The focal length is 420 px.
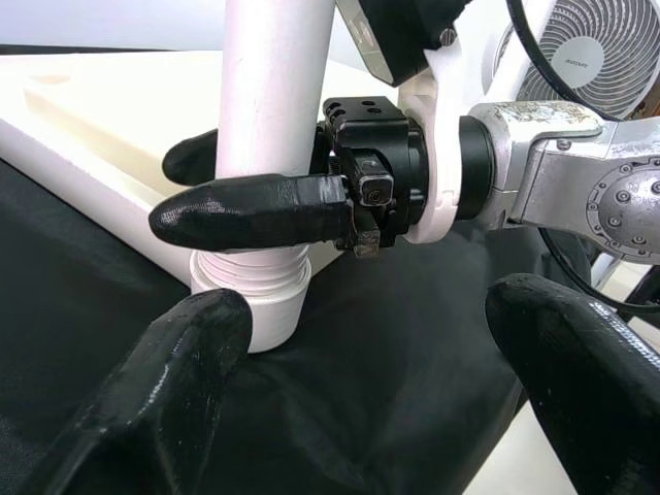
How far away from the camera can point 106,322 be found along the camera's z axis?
202 millimetres

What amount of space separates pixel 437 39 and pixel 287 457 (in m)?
0.17

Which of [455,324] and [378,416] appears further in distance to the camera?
[455,324]

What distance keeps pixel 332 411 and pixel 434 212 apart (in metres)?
0.11

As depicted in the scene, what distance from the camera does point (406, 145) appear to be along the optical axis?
0.507 feet

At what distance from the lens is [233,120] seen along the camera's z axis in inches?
5.90

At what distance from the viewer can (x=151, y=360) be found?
0.07m

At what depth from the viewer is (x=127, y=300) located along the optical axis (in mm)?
216

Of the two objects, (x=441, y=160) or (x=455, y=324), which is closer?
(x=441, y=160)

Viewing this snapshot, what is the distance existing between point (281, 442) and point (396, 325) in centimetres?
10.7

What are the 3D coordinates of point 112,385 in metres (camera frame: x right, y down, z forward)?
(-0.033, 0.020, 0.061)

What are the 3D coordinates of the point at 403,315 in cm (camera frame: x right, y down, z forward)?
(4.5, 4.3, 27.1)

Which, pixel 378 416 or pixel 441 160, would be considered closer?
pixel 441 160

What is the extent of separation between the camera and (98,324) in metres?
0.20

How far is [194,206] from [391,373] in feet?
0.48

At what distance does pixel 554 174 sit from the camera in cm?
17.0

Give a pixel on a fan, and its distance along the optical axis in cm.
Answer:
(589,51), 59.7 cm

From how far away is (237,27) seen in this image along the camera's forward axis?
5.41 inches
